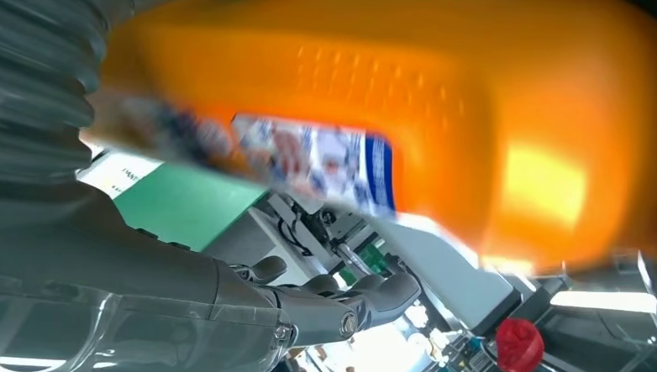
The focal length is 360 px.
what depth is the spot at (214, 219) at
28.4 inches or so.
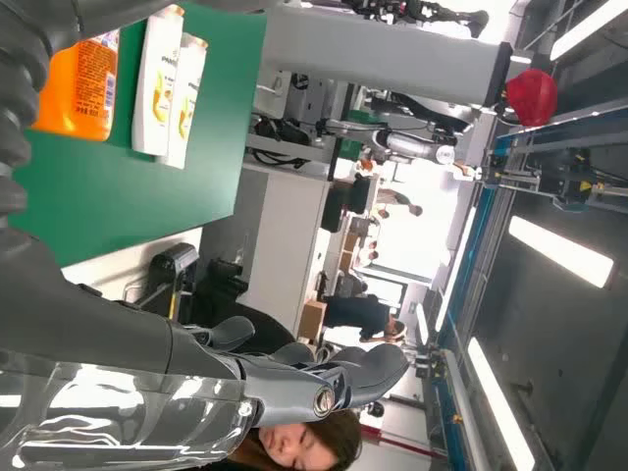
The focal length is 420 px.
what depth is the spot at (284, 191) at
117.0 inches or so.
